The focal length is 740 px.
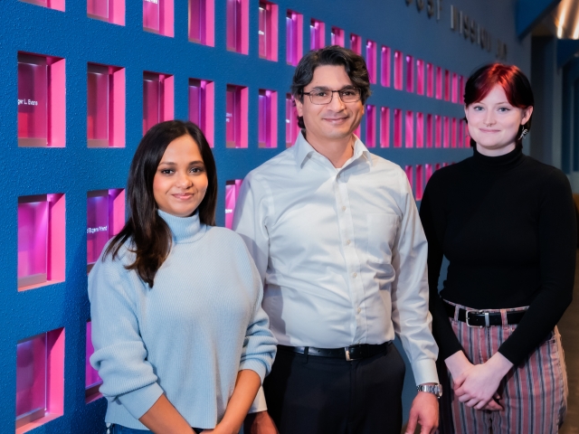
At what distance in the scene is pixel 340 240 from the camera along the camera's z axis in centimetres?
186

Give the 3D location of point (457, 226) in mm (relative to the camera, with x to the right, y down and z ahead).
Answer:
(449, 25, 1975)

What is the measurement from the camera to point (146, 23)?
202 cm

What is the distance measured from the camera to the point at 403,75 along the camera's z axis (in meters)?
4.33

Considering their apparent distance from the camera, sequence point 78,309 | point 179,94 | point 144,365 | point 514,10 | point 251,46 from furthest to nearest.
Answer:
point 514,10 > point 251,46 > point 179,94 > point 78,309 > point 144,365

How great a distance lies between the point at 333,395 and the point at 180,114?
92cm

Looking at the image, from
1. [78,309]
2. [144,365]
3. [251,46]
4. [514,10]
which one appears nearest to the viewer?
[144,365]

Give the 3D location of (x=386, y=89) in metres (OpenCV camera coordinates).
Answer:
(0.53, -0.70, 4.02)

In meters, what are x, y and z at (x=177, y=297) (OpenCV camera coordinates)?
(-0.23, 0.16, 1.50)

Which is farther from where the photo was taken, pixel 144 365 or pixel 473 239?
pixel 473 239

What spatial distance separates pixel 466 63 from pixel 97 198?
458 cm

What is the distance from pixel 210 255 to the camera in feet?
5.23

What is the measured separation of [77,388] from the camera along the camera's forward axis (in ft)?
5.86

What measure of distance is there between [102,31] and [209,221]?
55 centimetres

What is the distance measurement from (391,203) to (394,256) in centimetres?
16

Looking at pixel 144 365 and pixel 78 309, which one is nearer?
pixel 144 365

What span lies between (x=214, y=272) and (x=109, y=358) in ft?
0.92

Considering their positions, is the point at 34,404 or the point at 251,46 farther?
the point at 251,46

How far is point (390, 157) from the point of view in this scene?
13.5 feet

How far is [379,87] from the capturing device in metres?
3.90

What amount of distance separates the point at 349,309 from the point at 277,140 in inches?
42.0

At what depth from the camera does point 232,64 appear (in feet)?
7.96

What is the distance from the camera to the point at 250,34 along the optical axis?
99.7 inches
